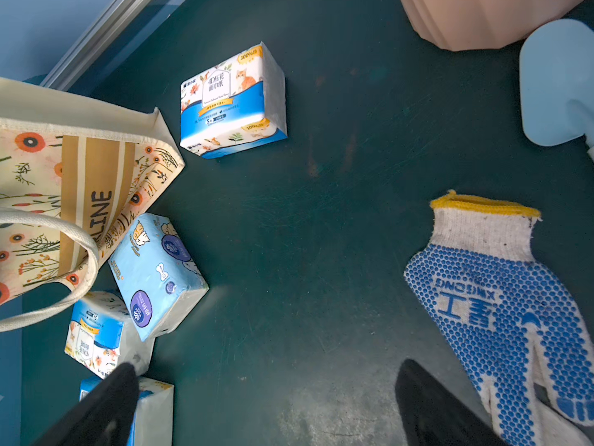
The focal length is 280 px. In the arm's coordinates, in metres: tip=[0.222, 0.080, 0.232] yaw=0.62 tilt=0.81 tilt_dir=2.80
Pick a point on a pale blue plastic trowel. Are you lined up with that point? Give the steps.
Pale blue plastic trowel: at (584, 90)
Going straight down, the gripper lands at: (374, 314)
Error right in the image ≈ 0.169 m
Error up in the image ≈ 0.173 m
Image right, in the arm's axes = (cos(yaw), sin(yaw)) = (cos(0.62), sin(0.62)) = (0.814, 0.581)
Image up, in the arm's axes = (-sin(yaw), cos(yaw)) = (-0.581, 0.814)
Move = error right × image right + error up × image up = 0.169 × (0.814, 0.581) + 0.173 × (-0.581, 0.814) = (0.037, 0.239) m
Target = tip + move = (0.222, 0.080) + (0.037, 0.239) = (0.259, 0.319) m
Length of the move = √(0.037² + 0.239²) = 0.242 m
Lined up (within 0.02 m)? 0.242 ≥ 0.02, so no
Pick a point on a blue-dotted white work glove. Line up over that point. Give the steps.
Blue-dotted white work glove: at (501, 307)
Going straight down, the gripper lands at: (374, 314)
Error right in the image ≈ 0.100 m
Error up in the image ≈ 0.013 m
Image right, in the arm's axes = (cos(yaw), sin(yaw)) = (cos(0.62), sin(0.62)) = (0.814, 0.581)
Image up, in the arm's axes = (-sin(yaw), cos(yaw)) = (-0.581, 0.814)
Move = error right × image right + error up × image up = 0.100 × (0.814, 0.581) + 0.013 × (-0.581, 0.814) = (0.074, 0.069) m
Target = tip + move = (0.222, 0.080) + (0.074, 0.069) = (0.296, 0.149) m
Length of the move = √(0.074² + 0.069²) = 0.101 m
Lined up already (within 0.02 m)? 0.101 ≥ 0.02, so no
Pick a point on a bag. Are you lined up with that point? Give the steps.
Bag: at (46, 166)
Going straight down, the gripper lands at: (374, 314)
Error right in the image ≈ -0.334 m
Error up in the image ≈ 0.153 m
Image right, in the arm's axes = (cos(yaw), sin(yaw)) = (cos(0.62), sin(0.62)) = (0.814, 0.581)
Image up, in the arm's axes = (-sin(yaw), cos(yaw)) = (-0.581, 0.814)
Move = error right × image right + error up × image up = -0.334 × (0.814, 0.581) + 0.153 × (-0.581, 0.814) = (-0.361, -0.070) m
Target = tip + move = (0.222, 0.080) + (-0.361, -0.070) = (-0.139, 0.010) m
Length of the move = √((-0.361)² + (-0.070)²) = 0.368 m
Lined up (within 0.02 m)? 0.368 ≥ 0.02, so no
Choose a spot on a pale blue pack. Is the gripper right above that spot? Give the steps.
Pale blue pack: at (162, 285)
Going straight down, the gripper lands at: (374, 314)
Error right in the image ≈ -0.250 m
Error up in the image ≈ 0.023 m
Image right, in the arm's axes = (cos(yaw), sin(yaw)) = (cos(0.62), sin(0.62)) = (0.814, 0.581)
Image up, in the arm's axes = (-sin(yaw), cos(yaw)) = (-0.581, 0.814)
Move = error right × image right + error up × image up = -0.250 × (0.814, 0.581) + 0.023 × (-0.581, 0.814) = (-0.217, -0.127) m
Target = tip + move = (0.222, 0.080) + (-0.217, -0.127) = (0.005, -0.047) m
Length of the move = √((-0.217)² + (-0.127)²) = 0.251 m
Lined up (within 0.02 m)? 0.251 ≥ 0.02, so no
